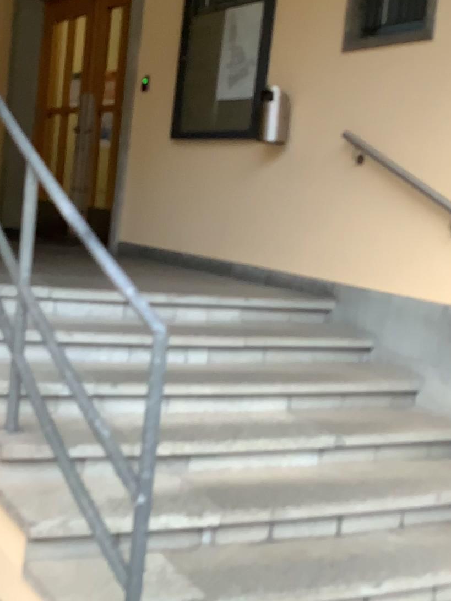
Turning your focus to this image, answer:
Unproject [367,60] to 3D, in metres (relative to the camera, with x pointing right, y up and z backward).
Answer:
(0.75, 1.27, -4.58)

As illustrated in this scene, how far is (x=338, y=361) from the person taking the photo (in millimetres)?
4358

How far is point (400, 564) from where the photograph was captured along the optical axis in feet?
10.4

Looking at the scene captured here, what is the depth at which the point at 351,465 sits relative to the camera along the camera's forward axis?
11.8ft

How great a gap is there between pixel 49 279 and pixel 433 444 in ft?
7.24

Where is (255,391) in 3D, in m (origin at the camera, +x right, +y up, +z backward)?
(0.13, -0.39, -3.82)

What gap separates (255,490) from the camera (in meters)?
3.26

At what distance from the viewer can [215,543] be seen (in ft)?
9.72

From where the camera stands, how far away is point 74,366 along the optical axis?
11.6 ft

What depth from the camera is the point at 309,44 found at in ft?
16.1

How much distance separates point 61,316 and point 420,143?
193 cm

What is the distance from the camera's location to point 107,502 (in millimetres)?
2967

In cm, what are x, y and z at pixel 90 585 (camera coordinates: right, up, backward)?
(-41, -85, -266)

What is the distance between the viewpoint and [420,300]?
4.29 metres
